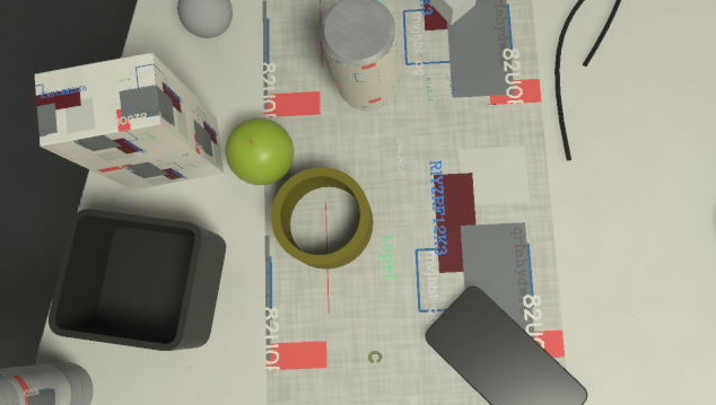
estimated depth of the phone seen at (506, 367) ... 58.8 cm
d(the ball seen at (204, 10), the phone seen at (506, 367)) ... 46.2 cm
farther item, the point at (366, 243) vs the box seen at (128, 122) ... the point at (366, 243)
range to the ball seen at (204, 10) ... 64.2 cm
real distance the bin seen at (137, 281) to the box seen at (128, 122) ... 20.6 cm
farther target (the point at (180, 55), the point at (495, 339)) ... the point at (180, 55)
viewer distance to the point at (104, 315) ... 64.0 cm
